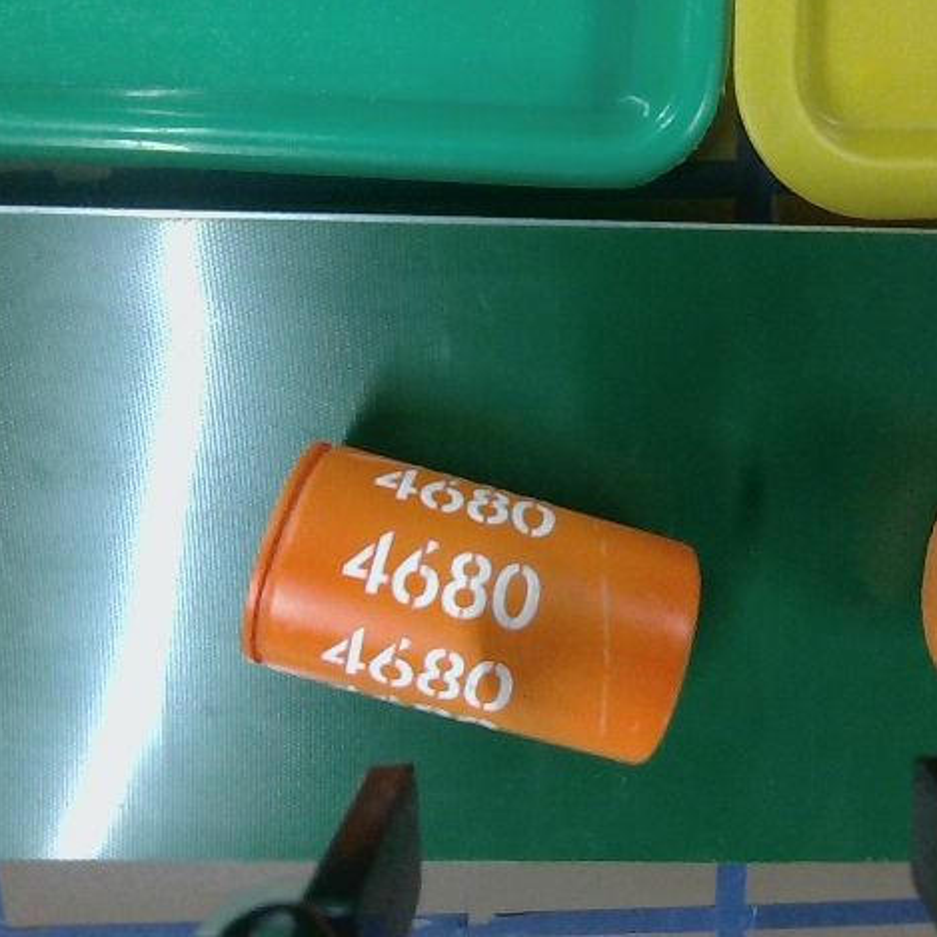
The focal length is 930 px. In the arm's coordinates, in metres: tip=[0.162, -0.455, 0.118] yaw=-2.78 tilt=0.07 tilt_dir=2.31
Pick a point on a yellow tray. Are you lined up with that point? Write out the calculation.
Yellow tray: pixel (900, 96)
Spot straight below the gripper: (651, 747)
Error right in the picture ≈ 0.077 m
Error up in the picture ≈ 0.135 m
Picture right, in the arm's axes = (cos(yaw), sin(yaw)) = (cos(-2.78), sin(-2.78)) = (-0.935, -0.354)
Picture up, in the arm's axes = (-sin(yaw), cos(yaw)) = (0.354, -0.935)
Move = error right × picture right + error up × picture up = 0.077 × (-0.935, -0.354) + 0.135 × (0.354, -0.935) = (-0.024, -0.153) m
Goal = tip + move = (0.162, -0.455) + (-0.024, -0.153) = (0.138, -0.608) m
Length of the move = √((-0.024)² + (-0.153)²) = 0.155 m
Lined up (within 0.02 m)? 0.155 ≥ 0.02, so no
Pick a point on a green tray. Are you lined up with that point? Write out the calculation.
Green tray: pixel (452, 78)
Spot straight below the gripper: (651, 747)
Error right in the picture ≈ -0.043 m
Error up in the picture ≈ 0.141 m
Picture right, in the arm's axes = (cos(yaw), sin(yaw)) = (cos(-2.78), sin(-2.78)) = (-0.935, -0.354)
Picture up, in the arm's axes = (-sin(yaw), cos(yaw)) = (0.354, -0.935)
Move = error right × picture right + error up × picture up = -0.043 × (-0.935, -0.354) + 0.141 × (0.354, -0.935) = (0.090, -0.117) m
Goal = tip + move = (0.162, -0.455) + (0.090, -0.117) = (0.252, -0.572) m
Length of the move = √(0.090² + (-0.117)²) = 0.148 m
Lined up (within 0.02 m)? 0.148 ≥ 0.02, so no
